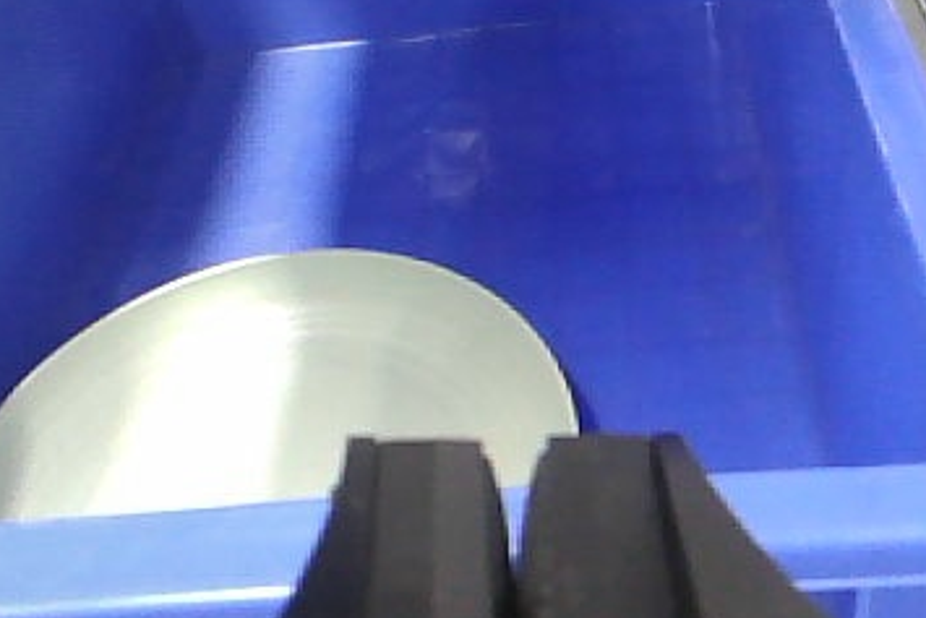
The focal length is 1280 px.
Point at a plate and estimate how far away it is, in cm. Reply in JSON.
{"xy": [217, 392], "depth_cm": 49.8}
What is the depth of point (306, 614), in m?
0.088
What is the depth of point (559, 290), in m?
0.537
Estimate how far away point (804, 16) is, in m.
0.433
